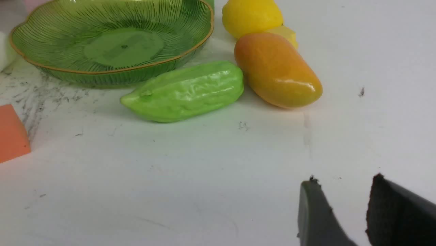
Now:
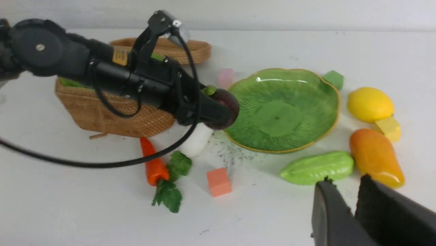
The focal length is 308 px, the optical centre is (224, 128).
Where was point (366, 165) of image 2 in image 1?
[265, 72]
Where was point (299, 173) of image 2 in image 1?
[157, 93]
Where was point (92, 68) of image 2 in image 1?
moved
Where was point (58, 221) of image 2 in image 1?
out of view
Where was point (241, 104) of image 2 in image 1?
[67, 34]
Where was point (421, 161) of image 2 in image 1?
[328, 74]
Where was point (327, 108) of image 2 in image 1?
[196, 30]
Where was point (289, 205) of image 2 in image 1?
[145, 155]
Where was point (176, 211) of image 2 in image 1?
out of view
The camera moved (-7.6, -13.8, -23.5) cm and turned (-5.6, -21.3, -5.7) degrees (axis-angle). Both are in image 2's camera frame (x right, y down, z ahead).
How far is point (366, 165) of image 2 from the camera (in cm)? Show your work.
Match in image 1: (265, 72)
Lens distortion: small
Corrected for the turn = (265, 72) rotated by (5.6, 21.3, 5.7) degrees = (405, 41)
Disparity in y = 41 - 165 = -124 px
Pixels from centre = 41 - 128 = -87 px
Depth = (focal length * move down - pixels from centre * move ahead) / disparity = (308 * (-13.8) - (-87) * (-23.5)) / (-124) = (-4250.4 - 2044.5) / (-124) = -6294.9 / (-124) = 50.8 cm
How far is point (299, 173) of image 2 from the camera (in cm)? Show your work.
Match in image 1: (157, 93)
Lens distortion: small
Corrected for the turn = (157, 93) rotated by (5.6, 21.3, 5.7) degrees = (278, 61)
Disparity in y = 61 - 173 = -112 px
Pixels from centre = 61 - 128 = -67 px
Depth = (focal length * move down - pixels from centre * move ahead) / disparity = (308 * (-13.8) - (-67) * (-23.5)) / (-112) = (-4250.4 - 1574.5) / (-112) = -5824.9 / (-112) = 52.0 cm
